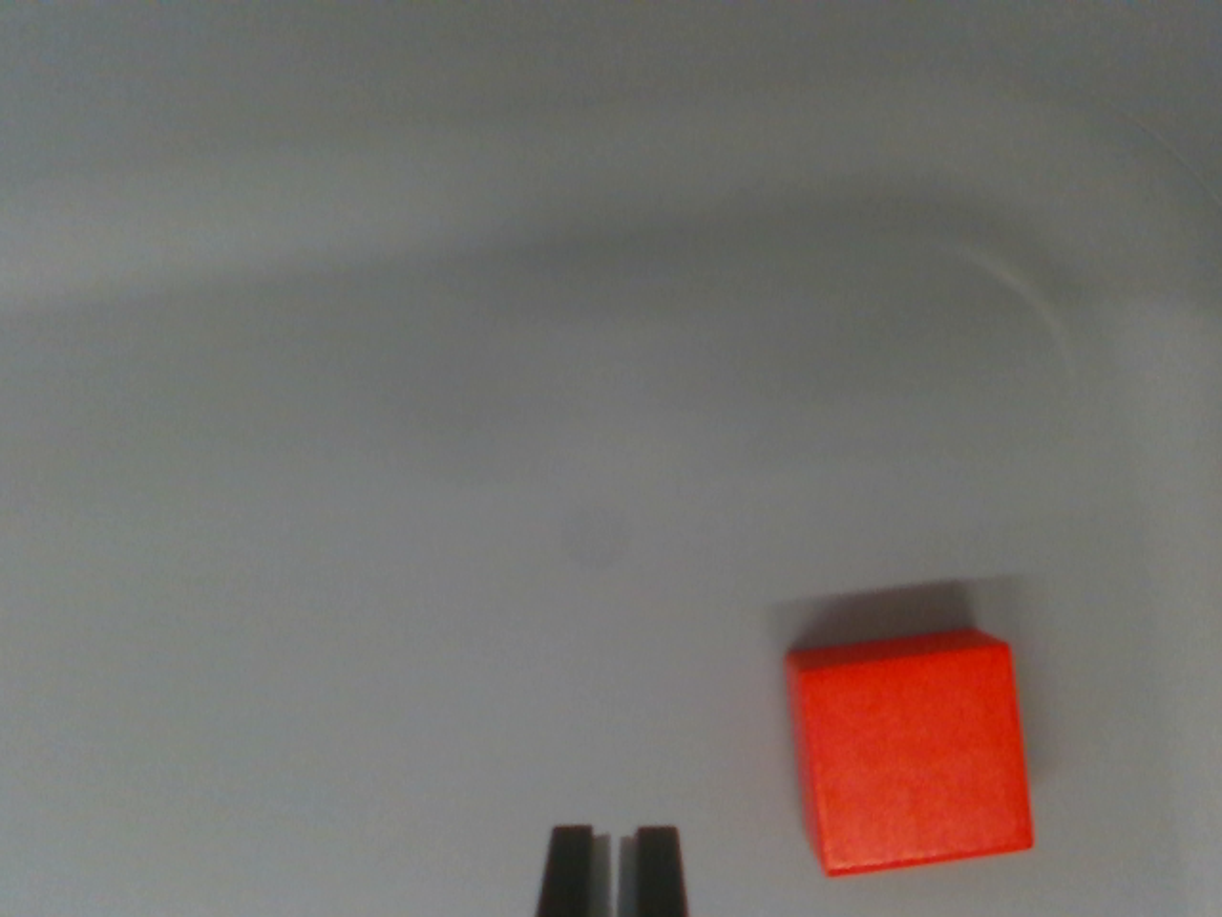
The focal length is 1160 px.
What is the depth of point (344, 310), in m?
0.257
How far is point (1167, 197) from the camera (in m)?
0.256
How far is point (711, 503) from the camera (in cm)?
25.9
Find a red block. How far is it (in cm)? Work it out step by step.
Pixel: (905, 725)
Edges: (896, 640), (924, 862)
Apparent size = sqrt((924 - 896)**2 + (862 - 640)**2) = 224 px
Real size ~ 4.5 cm
Depth = focal length * real size / apparent size = 1160 * 4.5 / 224 = 23.3 cm
